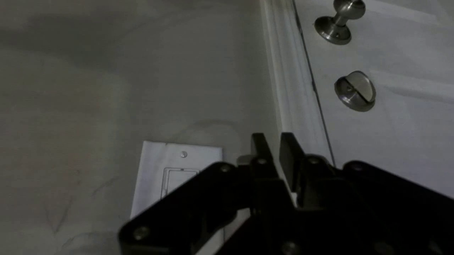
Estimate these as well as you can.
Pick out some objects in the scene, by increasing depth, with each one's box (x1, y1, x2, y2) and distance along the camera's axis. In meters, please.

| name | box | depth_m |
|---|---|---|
| white light switch | [131, 141, 224, 255] | 0.252 |
| white door | [0, 0, 279, 255] | 0.284 |
| silver deadbolt lock | [335, 71, 376, 112] | 0.377 |
| silver door knob | [314, 0, 366, 45] | 0.449 |
| white door | [295, 0, 454, 197] | 0.507 |

